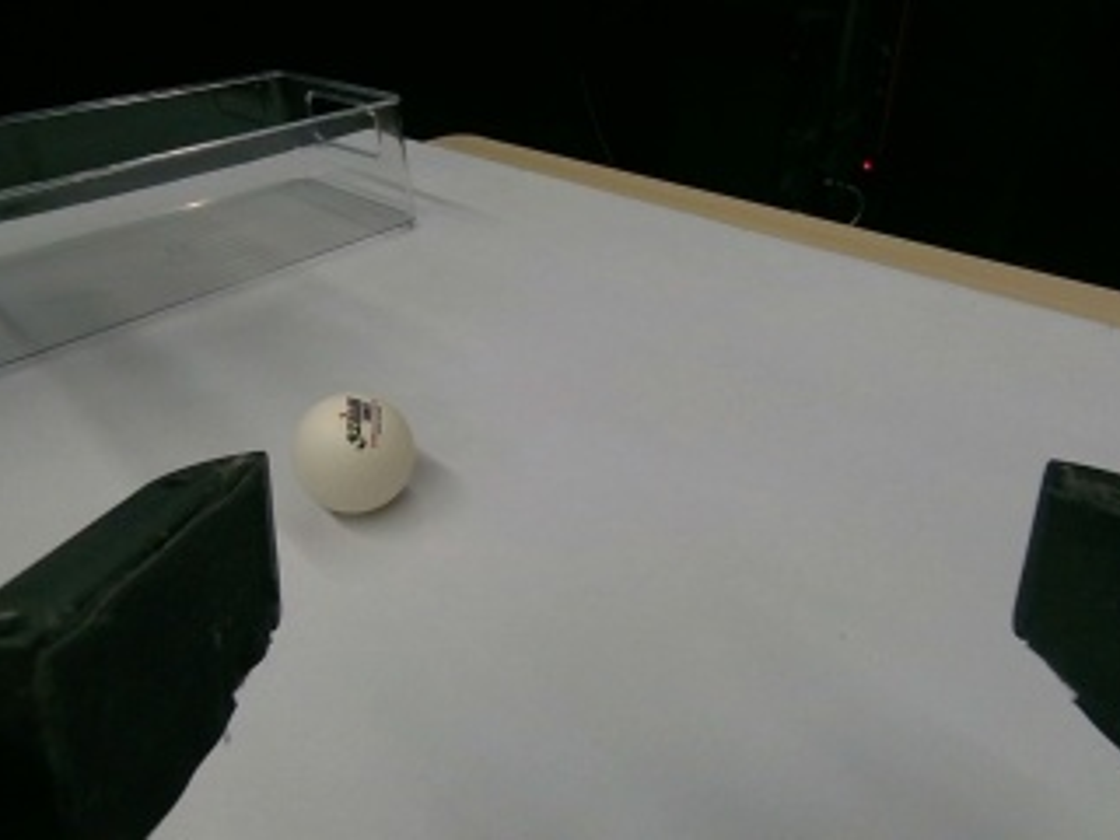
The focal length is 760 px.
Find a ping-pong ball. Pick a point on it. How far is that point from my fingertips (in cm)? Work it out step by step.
Where the fingertips would meet: pixel (629, 464), depth ≈ 11.2 cm
Ping-pong ball: pixel (355, 446), depth ≈ 23.7 cm
Ahead = object depth − fingertip depth = 23.7 − 11.2 = 12.5 cm
Right of the fingertips ≈ -7.5 cm
Down from the fingertips ≈ 0.2 cm
Straight-line distance = √(ahead² + right² + down²) = √(12.5² + (-7.5)² + 0.2²) = 14.6 cm
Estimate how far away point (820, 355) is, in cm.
33.6
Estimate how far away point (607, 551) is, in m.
0.241
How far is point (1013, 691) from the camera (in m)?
0.192
